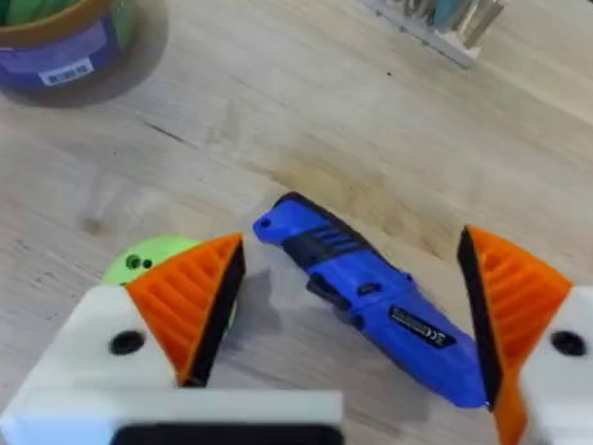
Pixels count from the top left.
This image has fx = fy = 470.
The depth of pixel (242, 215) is 359 mm.
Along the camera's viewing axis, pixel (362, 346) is 350 mm out.
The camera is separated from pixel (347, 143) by 383 mm.
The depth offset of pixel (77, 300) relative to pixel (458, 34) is -71 mm.
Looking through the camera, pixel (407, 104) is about 398 mm away.
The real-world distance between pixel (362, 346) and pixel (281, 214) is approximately 118 mm.
